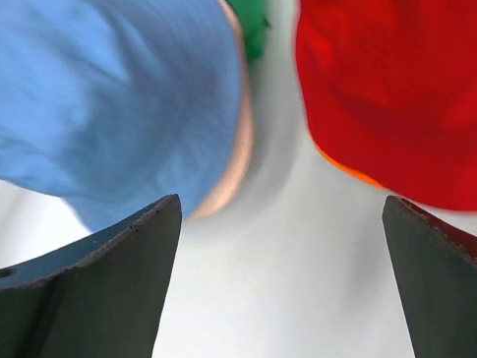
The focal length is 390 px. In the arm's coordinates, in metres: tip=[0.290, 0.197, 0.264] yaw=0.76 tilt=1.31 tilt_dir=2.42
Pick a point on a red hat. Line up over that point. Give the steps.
Red hat: at (445, 36)
Going straight down, the gripper lands at: (364, 267)
Gap right in the picture ≈ 0.072 m
Gap up in the picture ≈ 0.073 m
Picture right, in the arm's axes = (cos(yaw), sin(yaw)) = (cos(0.76), sin(0.76)) = (0.725, 0.689)
Picture up, in the arm's axes = (-sin(yaw), cos(yaw)) = (-0.689, 0.725)
Move = gap right × picture right + gap up × picture up = 0.072 × (0.725, 0.689) + 0.073 × (-0.689, 0.725) = (0.002, 0.103) m
Target = tip + move = (0.290, 0.197) + (0.002, 0.103) = (0.292, 0.300) m
Length of the move = √(0.002² + 0.103²) = 0.103 m
Lined up before the move (within 0.02 m)? 0.103 ≥ 0.02, so no
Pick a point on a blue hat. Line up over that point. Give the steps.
Blue hat: at (104, 84)
Going straight down, the gripper lands at: (364, 267)
Gap right in the picture ≈ -0.115 m
Gap up in the picture ≈ 0.083 m
Picture right, in the arm's axes = (cos(yaw), sin(yaw)) = (cos(0.76), sin(0.76)) = (0.725, 0.689)
Picture up, in the arm's axes = (-sin(yaw), cos(yaw)) = (-0.689, 0.725)
Move = gap right × picture right + gap up × picture up = -0.115 × (0.725, 0.689) + 0.083 × (-0.689, 0.725) = (-0.141, -0.019) m
Target = tip + move = (0.290, 0.197) + (-0.141, -0.019) = (0.149, 0.178) m
Length of the move = √((-0.141)² + (-0.019)²) = 0.142 m
Lined up before the move (within 0.02 m)? 0.142 ≥ 0.02, so no
